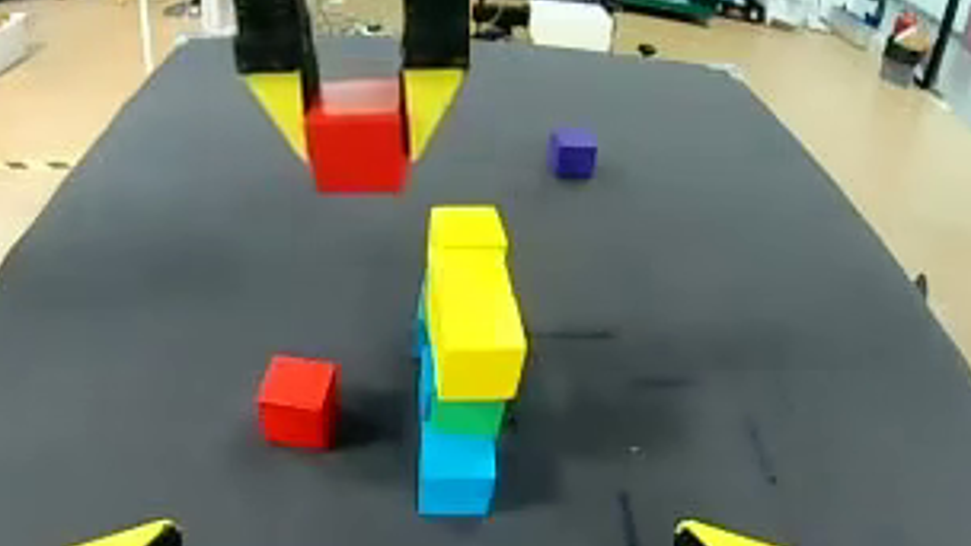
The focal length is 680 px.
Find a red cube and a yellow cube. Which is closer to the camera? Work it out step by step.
Red cube: pixel (298, 391), depth ≈ 29.6 cm
Yellow cube: pixel (477, 320), depth ≈ 25.2 cm
Depths: 25.2 < 29.6
Closer to the camera: yellow cube
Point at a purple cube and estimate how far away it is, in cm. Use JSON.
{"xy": [570, 145], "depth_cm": 50.5}
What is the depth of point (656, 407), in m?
0.34
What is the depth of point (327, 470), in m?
0.30
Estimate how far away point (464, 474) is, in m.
0.27
